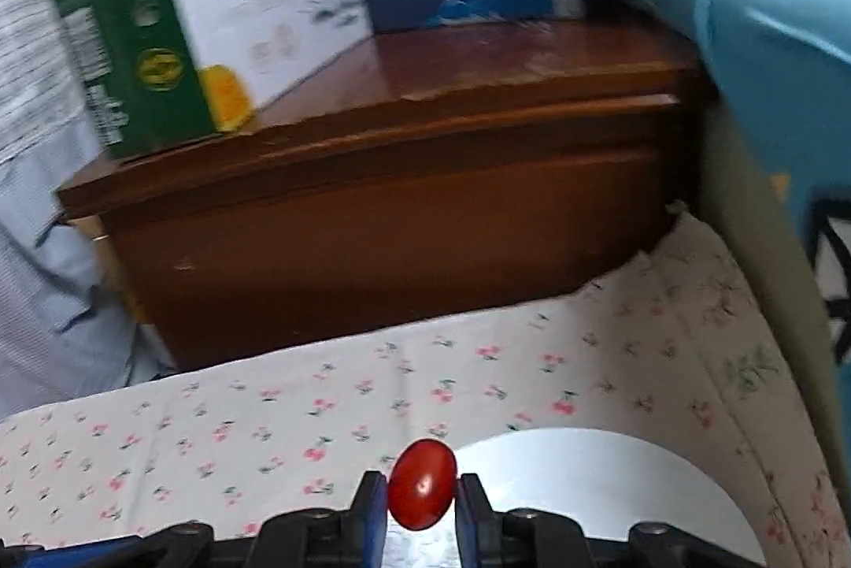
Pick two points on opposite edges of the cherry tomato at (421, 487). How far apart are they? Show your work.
Actual span ~ 2.4 cm
Edge pixels: (406, 528), (439, 441)
Span in pixels = sqrt((439 - 406)**2 + (528 - 441)**2) = 93 px
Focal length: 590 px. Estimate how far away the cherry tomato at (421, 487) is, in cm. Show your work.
Distance = focal length * actual span / span in pixels = 590 * 2.4 / 93 = 15.2 cm
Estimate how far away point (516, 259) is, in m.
0.41
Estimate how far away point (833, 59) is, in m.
0.15
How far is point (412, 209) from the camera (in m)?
0.40
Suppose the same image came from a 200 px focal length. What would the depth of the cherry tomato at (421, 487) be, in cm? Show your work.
Distance = focal length * actual span / span in pixels = 200 * 2.4 / 93 = 5.2 cm
